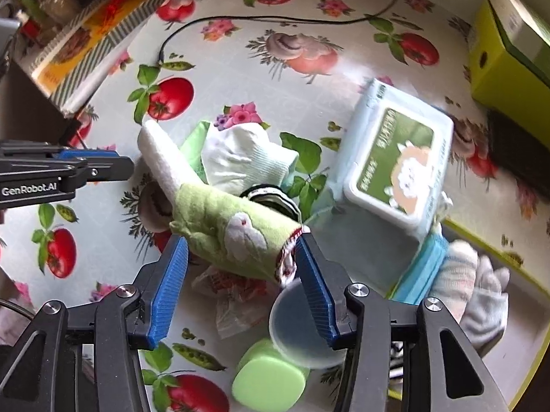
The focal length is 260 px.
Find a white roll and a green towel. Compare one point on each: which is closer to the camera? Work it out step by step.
White roll: pixel (164, 160), depth ≈ 24.4 cm
Green towel: pixel (236, 232), depth ≈ 17.8 cm
Comparison: 17.8 < 24.4
Closer: green towel
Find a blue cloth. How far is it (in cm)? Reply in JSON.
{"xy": [421, 270], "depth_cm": 15.3}
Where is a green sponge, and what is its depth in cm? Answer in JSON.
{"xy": [266, 381], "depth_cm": 13.8}
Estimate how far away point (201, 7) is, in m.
0.369
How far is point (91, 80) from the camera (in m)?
0.391
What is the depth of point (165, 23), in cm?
36.3
